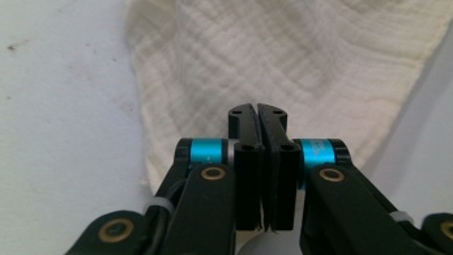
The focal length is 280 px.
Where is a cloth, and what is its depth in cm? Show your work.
Location: (307, 35)
Opposite edges: (136, 74), (419, 74)
Size in pixels = 419 - 136 = 283 px
Physical size ≈ 15.7 cm
Depth = focal length · physical size / size in pixels = 280 · 15.7 / 283 = 15.5 cm
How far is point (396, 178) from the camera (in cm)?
13.1
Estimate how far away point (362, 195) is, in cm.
6.3
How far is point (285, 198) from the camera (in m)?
0.08
